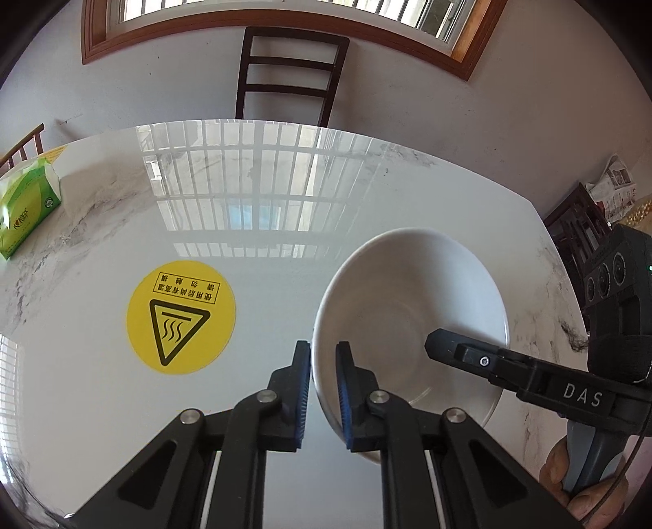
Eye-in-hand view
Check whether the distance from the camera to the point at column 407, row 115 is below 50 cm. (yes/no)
No.

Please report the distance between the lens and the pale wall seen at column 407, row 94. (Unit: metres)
About 0.731 m.

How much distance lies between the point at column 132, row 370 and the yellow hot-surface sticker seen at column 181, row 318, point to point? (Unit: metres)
Close to 0.062 m.

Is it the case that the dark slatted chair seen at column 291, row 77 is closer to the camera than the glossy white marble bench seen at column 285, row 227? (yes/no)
No.

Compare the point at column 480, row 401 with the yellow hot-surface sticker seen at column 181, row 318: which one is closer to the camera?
The point at column 480, row 401 is closer to the camera.

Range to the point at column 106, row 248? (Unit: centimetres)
It's 18.3 cm away.

